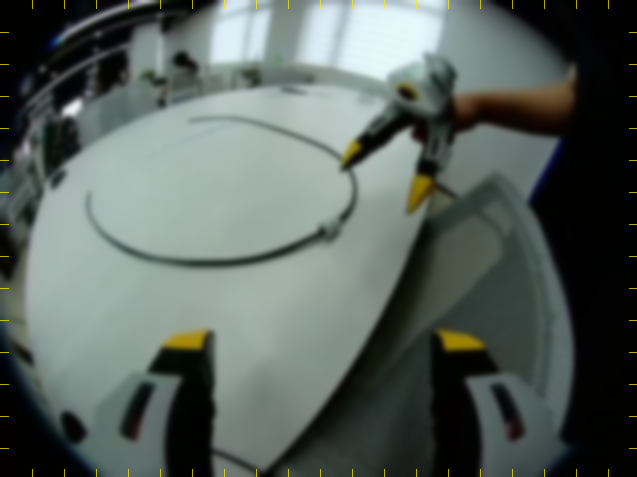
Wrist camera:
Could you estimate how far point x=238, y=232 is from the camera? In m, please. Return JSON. {"answer_m": 0.261}
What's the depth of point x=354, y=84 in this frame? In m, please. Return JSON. {"answer_m": 2.095}
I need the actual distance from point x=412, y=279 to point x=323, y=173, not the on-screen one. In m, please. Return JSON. {"answer_m": 0.253}
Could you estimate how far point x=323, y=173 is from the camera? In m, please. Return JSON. {"answer_m": 0.394}
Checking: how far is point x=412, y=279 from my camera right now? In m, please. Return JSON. {"answer_m": 0.276}
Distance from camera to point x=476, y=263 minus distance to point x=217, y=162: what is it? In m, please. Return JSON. {"answer_m": -0.153}
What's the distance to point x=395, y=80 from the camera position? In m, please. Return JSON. {"answer_m": 0.179}
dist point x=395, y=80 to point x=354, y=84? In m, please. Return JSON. {"answer_m": 2.640}
